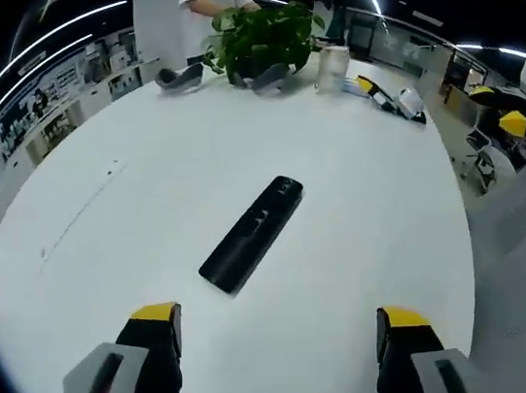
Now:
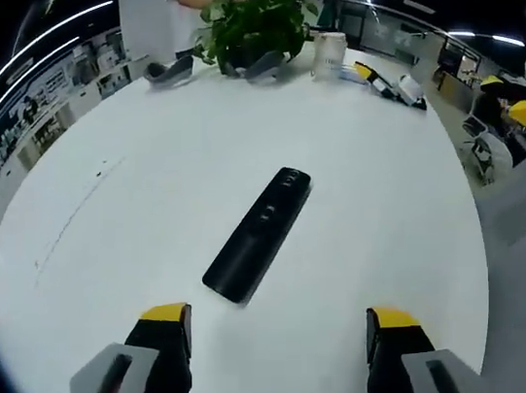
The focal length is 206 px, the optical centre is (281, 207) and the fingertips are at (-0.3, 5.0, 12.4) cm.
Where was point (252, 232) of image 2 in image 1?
[246, 232]
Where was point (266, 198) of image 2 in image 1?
[261, 203]
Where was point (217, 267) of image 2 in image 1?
[212, 261]
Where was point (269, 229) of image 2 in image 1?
[262, 230]
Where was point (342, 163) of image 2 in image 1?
[335, 173]
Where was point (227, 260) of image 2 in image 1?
[223, 256]
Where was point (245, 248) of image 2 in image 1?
[239, 246]
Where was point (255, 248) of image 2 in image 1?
[248, 246]
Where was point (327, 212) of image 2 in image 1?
[316, 217]
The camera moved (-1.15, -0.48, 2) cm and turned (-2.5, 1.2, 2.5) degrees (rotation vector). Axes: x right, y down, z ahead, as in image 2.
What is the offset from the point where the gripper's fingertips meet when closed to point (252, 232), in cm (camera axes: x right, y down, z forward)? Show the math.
Match in image 1: (246, 232)
Lens distortion: small
Corrected for the turn = (246, 232) rotated by (2.5, -1.2, -2.5) degrees = (243, 225)
Shift in x = 243 - 252 = -9 px, too small to triangulate
Estimated depth ≈ 17.7 cm
Right of the camera = (x - centre x) * depth / focal length = (252 - 281) * 17.7 / 206 = -2.5 cm
Down from the camera = (y - centre y) * depth / focal length = (232 - 207) * 17.7 / 206 = 2.1 cm
From the fingertips = (right, down, depth) - fingertips = (-2.5, 2.1, 17.7) - (-0.3, 5.0, 12.4) = (-2.2, -2.9, 5.3) cm
Between the fingers? no
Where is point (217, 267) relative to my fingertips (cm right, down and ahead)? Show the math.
Match in image 1: (212, 261)
Lens distortion: small
Corrected for the turn = (212, 261) rotated by (2.5, -1.2, -2.5) degrees = (210, 255)
Shift in y = 255 - 267 = -12 px
Pixels from centre = 255 - 207 = 48 px
Depth = (focal length * move down - pixels from centre * move ahead) / shift = (206 * (-0.48) - 48 * 2) / (-12) = (-98.88 - 96) / (-12) = -194.88 / (-12) = 16.2 cm
Right of the camera ≈ -5.4 cm
Down from the camera ≈ 5.0 cm
From the fingertips = (right, down, depth) - fingertips = (-5.4, 5.0, 16.2) - (-0.3, 5.0, 12.4) = (-5.1, 0.0, 3.8) cm
Between the fingers? no
